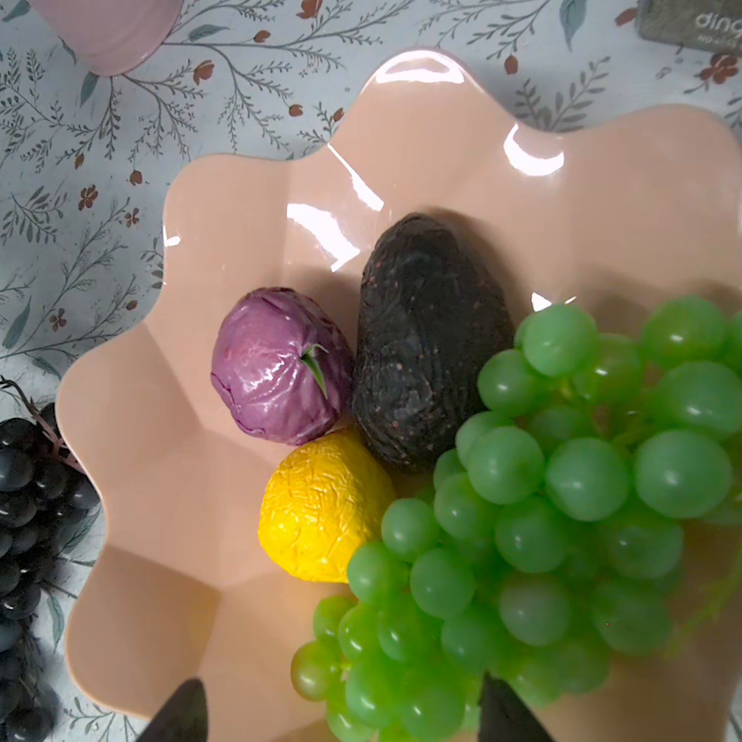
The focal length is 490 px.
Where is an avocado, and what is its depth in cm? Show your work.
Position in the image: (436, 324)
Opposite edges: (422, 471), (445, 225)
Apparent span = √((445 - 422)² + (471 - 225)²) = 247 px
Real span ≈ 8.0 cm
Distance = focal length · real span / apparent span = 490 · 8.0 / 247 = 15.9 cm
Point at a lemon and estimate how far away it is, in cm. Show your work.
Position in the image: (329, 491)
Opposite edges: (281, 566), (366, 450)
Apparent span = √((366 - 281)² + (566 - 450)²) = 144 px
Real span ≈ 5.0 cm
Distance = focal length · real span / apparent span = 490 · 5.0 / 144 = 17.0 cm
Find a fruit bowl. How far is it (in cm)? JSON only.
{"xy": [602, 217], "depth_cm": 16.8}
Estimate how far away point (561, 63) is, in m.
0.227
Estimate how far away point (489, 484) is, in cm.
12.1
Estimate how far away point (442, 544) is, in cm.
14.5
